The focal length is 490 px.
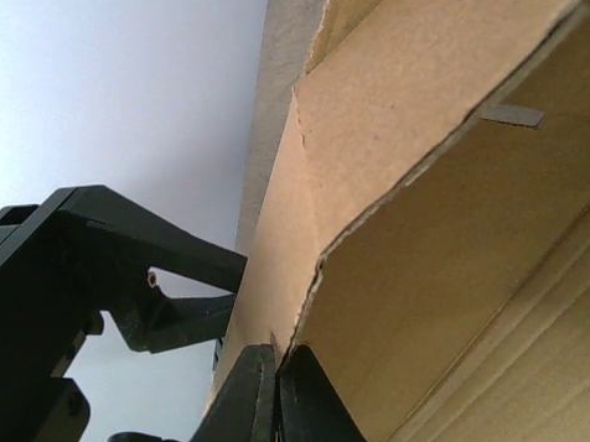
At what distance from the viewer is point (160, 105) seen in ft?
2.013

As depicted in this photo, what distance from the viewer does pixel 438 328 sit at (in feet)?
0.516

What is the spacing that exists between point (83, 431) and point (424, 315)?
0.388ft

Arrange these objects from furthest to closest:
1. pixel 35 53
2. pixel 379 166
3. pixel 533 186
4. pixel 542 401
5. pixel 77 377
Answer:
pixel 77 377 > pixel 35 53 > pixel 542 401 > pixel 533 186 > pixel 379 166

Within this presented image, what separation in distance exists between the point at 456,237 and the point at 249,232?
0.427 meters

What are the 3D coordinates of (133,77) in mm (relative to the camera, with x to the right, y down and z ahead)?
(-206, -184, 598)

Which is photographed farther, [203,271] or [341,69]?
[203,271]

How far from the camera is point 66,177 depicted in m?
0.592

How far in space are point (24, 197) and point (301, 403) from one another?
0.612m

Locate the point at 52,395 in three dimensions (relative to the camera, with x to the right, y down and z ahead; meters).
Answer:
(-0.076, 0.055, 0.149)

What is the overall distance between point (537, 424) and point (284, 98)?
1.218 feet

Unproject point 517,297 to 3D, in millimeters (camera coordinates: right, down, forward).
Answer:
(69, 24, 155)

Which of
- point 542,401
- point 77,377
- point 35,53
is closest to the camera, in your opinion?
point 542,401

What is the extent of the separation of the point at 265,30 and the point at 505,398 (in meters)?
0.515

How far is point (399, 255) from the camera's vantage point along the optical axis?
130 mm

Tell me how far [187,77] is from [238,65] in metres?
0.070

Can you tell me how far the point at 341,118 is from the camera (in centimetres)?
7.7

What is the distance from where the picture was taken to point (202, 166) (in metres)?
0.641

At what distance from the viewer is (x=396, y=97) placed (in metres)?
0.068

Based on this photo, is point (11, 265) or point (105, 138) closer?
point (11, 265)

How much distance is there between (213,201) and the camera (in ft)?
2.140

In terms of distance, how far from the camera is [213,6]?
0.615 m

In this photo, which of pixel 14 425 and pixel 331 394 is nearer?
pixel 331 394
